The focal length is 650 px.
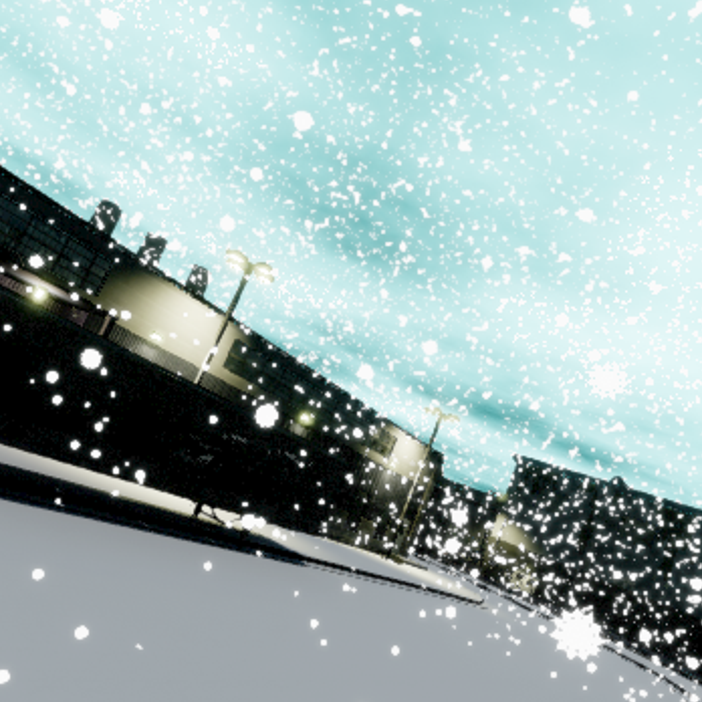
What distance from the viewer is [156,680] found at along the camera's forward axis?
7.30 m

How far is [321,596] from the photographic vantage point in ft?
57.6

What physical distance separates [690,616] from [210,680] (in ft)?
239

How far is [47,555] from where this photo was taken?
1049 centimetres

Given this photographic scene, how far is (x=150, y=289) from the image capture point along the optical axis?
84.7 ft

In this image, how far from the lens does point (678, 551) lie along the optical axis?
6893 centimetres

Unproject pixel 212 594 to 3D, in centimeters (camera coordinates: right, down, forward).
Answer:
(-274, 483, 1261)

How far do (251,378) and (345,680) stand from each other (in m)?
21.6

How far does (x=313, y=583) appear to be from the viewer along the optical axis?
19108 mm

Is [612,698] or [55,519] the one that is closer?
[55,519]

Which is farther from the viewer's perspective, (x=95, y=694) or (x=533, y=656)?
(x=533, y=656)

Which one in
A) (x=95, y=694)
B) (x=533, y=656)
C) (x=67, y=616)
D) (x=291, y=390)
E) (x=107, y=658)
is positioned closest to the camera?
(x=95, y=694)

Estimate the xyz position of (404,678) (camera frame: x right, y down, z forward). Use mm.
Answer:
(1008, 6305, 12230)

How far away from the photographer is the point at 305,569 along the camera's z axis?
21332mm

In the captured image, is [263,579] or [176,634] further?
[263,579]

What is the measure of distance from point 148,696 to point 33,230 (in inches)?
756

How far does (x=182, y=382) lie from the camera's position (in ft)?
53.5

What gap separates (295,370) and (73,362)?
19577mm

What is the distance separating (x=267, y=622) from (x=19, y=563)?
15.5 ft

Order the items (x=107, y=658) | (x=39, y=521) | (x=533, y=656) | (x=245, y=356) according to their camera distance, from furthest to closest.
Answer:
1. (x=245, y=356)
2. (x=533, y=656)
3. (x=39, y=521)
4. (x=107, y=658)

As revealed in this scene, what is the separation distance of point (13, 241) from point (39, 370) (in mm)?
10429

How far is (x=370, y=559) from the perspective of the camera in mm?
32415

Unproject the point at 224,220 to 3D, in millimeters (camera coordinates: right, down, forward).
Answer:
(-1039, -1051, 5298)
